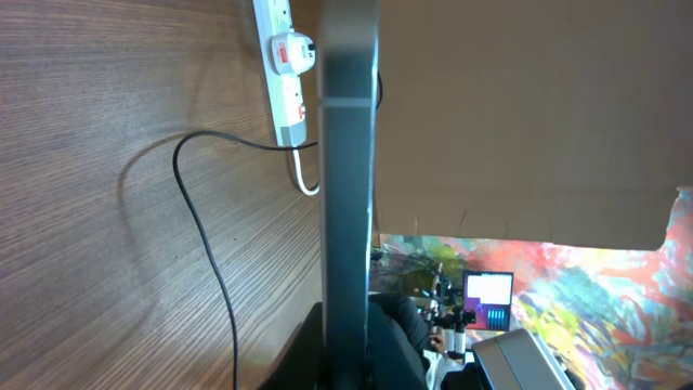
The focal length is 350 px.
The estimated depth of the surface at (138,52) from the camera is 30.3 cm.
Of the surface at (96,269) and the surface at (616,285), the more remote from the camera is the surface at (616,285).
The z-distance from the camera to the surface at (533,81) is 71.7 cm.
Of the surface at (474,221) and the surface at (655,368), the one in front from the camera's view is the surface at (474,221).
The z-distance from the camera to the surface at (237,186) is 43.3 cm.
